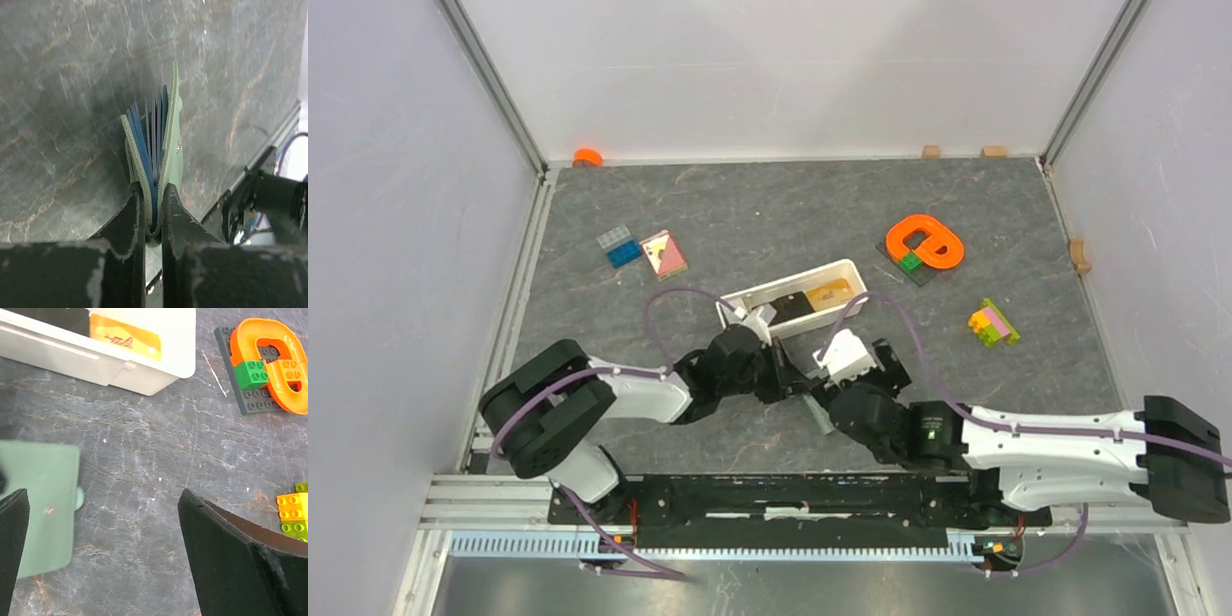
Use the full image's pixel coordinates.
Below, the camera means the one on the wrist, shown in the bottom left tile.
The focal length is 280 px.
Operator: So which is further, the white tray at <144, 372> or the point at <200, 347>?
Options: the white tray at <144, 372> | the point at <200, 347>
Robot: the point at <200, 347>
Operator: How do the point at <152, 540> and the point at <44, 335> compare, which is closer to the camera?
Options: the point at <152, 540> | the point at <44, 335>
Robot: the point at <44, 335>
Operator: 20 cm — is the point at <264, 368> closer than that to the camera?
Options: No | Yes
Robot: No
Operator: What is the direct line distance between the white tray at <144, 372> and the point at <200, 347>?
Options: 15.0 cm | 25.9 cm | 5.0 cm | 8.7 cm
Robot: 15.0 cm
